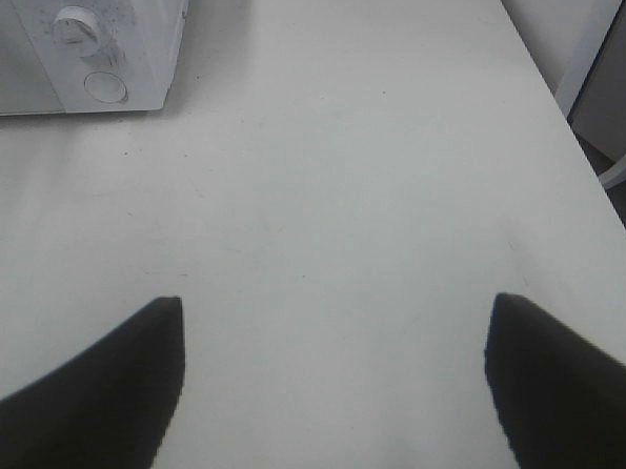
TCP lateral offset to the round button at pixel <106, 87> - Left 203 mm.
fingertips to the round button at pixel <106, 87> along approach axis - 394 mm.
